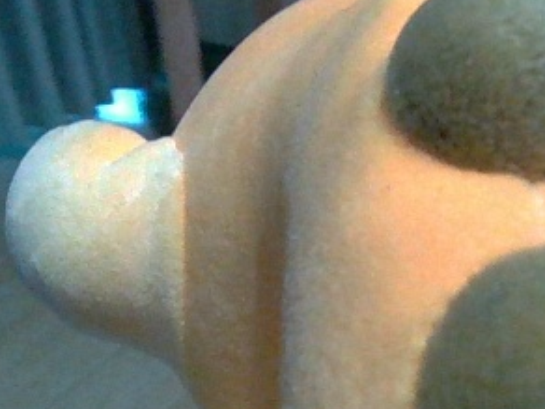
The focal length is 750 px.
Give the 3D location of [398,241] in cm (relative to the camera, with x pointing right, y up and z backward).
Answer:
(1.0, -0.3, -5.9)

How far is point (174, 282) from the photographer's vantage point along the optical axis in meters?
0.130

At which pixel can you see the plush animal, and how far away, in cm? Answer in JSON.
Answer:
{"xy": [335, 262], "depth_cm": 6.4}

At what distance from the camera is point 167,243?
13.1 cm

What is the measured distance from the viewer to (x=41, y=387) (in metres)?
0.900

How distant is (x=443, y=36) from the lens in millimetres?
62

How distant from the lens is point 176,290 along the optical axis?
5.14 inches

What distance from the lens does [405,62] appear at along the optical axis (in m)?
0.065

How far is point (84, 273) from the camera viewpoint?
137mm

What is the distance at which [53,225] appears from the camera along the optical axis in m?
0.141

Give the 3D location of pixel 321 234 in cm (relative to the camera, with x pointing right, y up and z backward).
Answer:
(0.5, -0.3, -6.7)
